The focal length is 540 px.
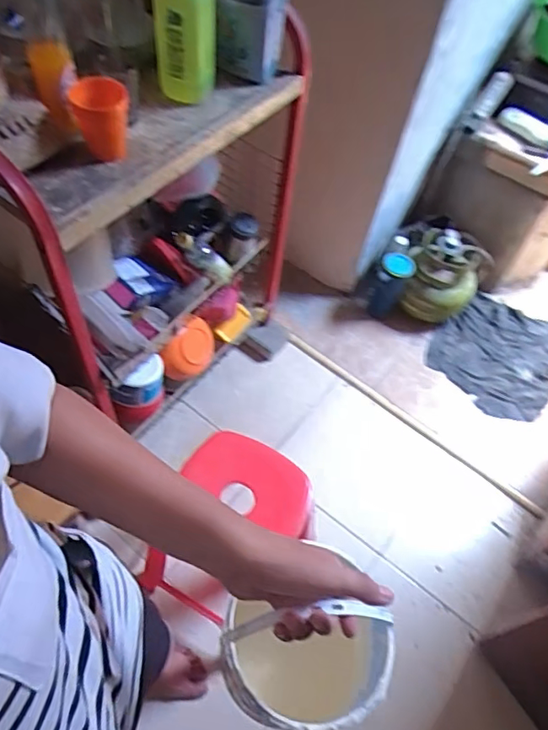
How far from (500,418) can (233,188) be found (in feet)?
3.579

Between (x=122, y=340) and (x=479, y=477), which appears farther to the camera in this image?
(x=479, y=477)

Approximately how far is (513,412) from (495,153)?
32.30 inches

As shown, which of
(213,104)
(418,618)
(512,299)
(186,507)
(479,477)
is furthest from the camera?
(512,299)

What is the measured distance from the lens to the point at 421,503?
1.601m

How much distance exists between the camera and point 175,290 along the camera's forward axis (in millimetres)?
1364

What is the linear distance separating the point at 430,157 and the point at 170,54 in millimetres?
1056

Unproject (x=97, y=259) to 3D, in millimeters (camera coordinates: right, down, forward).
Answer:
(-392, -235, 1208)

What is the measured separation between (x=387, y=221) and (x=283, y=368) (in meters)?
0.636

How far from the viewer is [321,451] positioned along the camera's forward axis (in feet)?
5.597

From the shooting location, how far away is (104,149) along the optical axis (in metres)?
0.954

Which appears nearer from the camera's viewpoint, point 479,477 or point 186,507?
point 186,507

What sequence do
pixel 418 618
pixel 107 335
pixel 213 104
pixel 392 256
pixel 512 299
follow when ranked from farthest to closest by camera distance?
pixel 512 299, pixel 392 256, pixel 418 618, pixel 107 335, pixel 213 104

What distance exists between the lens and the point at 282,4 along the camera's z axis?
3.501ft

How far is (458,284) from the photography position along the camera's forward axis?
175.5cm

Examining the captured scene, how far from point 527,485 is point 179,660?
106.9 centimetres

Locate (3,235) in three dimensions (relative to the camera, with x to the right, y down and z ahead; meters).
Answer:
(-0.510, -0.244, 1.026)

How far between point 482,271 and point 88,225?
4.765 feet

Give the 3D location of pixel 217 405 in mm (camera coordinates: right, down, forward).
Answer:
(-181, 129, 1752)

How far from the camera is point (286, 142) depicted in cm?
129.9

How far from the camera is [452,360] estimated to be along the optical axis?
186.0 cm

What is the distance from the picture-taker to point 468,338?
6.281ft
